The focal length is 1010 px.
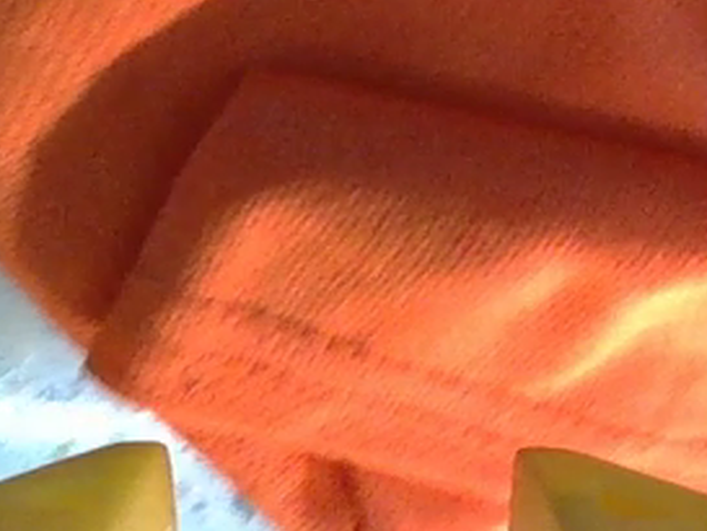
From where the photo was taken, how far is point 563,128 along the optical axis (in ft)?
0.366

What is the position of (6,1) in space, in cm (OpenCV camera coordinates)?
(-3.3, -2.5, 9.2)

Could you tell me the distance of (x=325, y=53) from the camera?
104mm

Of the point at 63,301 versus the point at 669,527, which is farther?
the point at 63,301

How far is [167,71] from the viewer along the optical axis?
10.0cm

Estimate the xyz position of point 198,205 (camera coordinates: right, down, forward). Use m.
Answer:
(-0.016, -0.006, 0.101)

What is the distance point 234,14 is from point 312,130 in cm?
1.4

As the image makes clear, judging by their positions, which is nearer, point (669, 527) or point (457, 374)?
point (669, 527)

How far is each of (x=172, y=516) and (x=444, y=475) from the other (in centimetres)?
4.0

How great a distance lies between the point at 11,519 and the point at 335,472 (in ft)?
0.187

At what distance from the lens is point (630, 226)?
107mm

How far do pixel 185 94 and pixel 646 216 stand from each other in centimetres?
5.0

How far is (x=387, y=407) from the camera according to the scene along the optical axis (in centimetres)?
11.7

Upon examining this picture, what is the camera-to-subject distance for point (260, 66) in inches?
4.03

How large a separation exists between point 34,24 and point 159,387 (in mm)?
40

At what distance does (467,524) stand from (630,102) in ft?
0.190

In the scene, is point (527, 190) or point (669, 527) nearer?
point (669, 527)

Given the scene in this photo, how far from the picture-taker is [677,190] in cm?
10.9

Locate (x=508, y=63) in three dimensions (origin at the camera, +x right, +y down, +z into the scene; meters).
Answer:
(0.017, -0.022, 0.108)

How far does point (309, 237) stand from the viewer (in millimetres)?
102

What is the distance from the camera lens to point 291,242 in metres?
0.102
